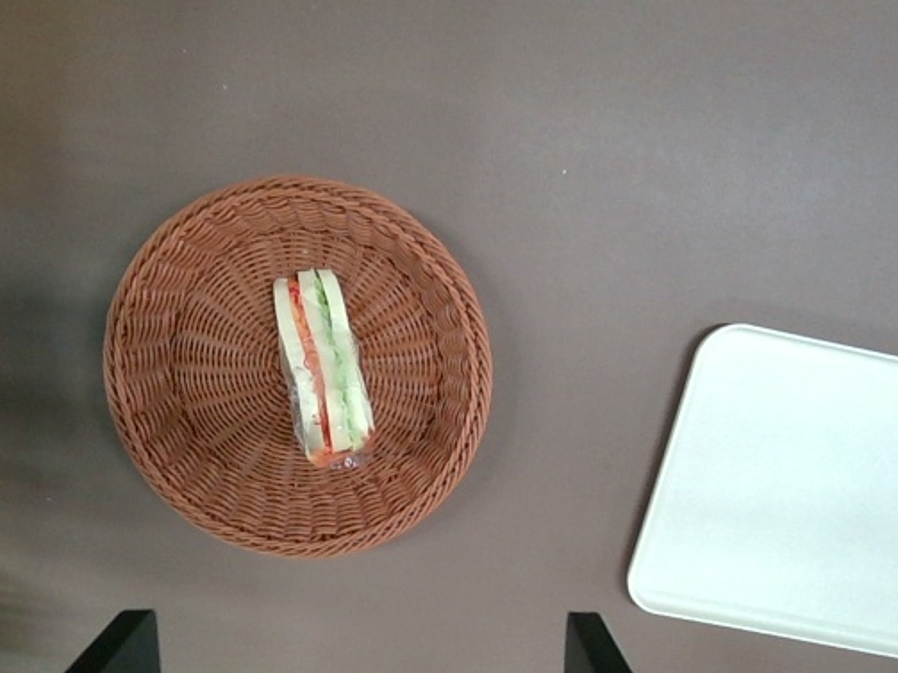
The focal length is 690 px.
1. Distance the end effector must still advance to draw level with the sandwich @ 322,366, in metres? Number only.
0.327
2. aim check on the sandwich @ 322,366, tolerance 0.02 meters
no
